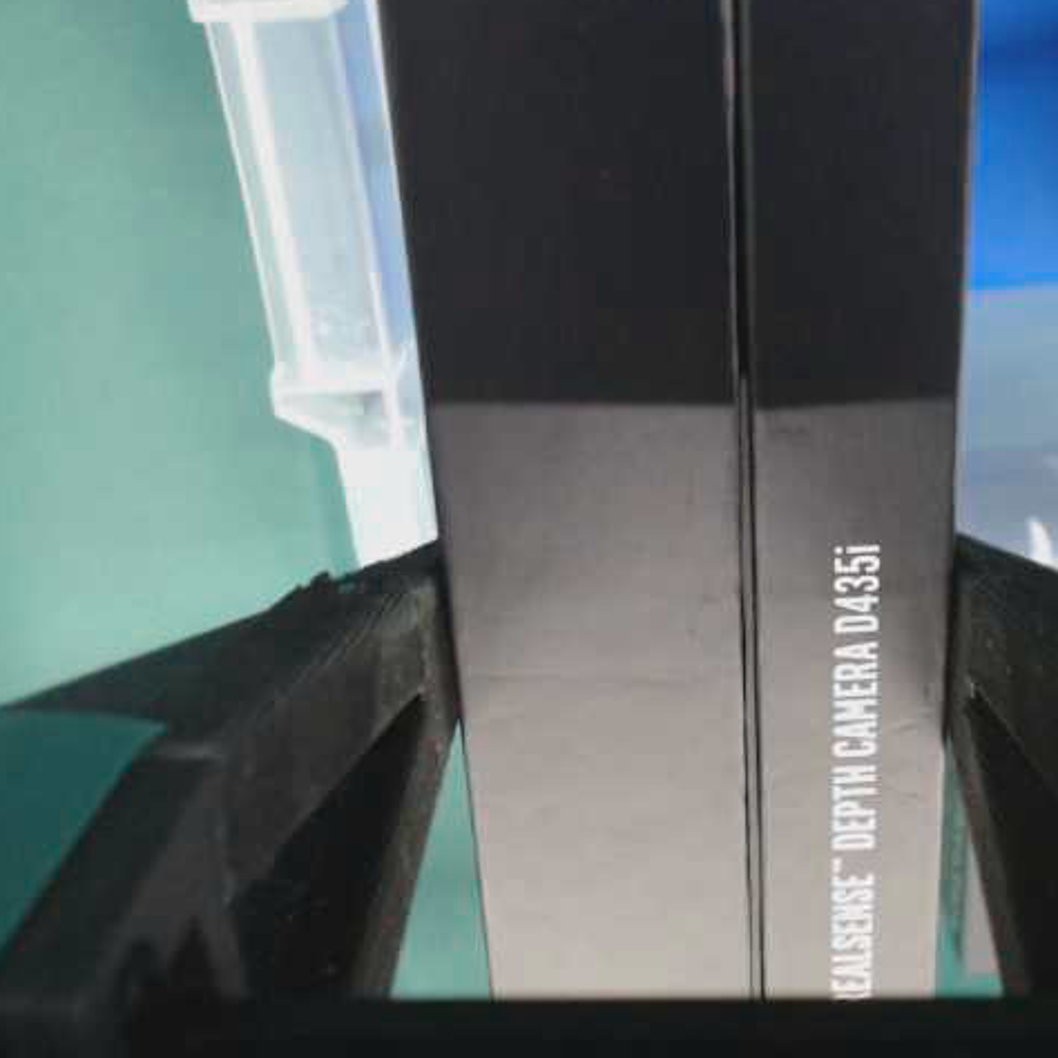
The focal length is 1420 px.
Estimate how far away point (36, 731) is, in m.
0.098
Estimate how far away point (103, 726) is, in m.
0.100
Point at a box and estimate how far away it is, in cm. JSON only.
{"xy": [853, 74], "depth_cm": 13.1}
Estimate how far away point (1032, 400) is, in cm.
37.5
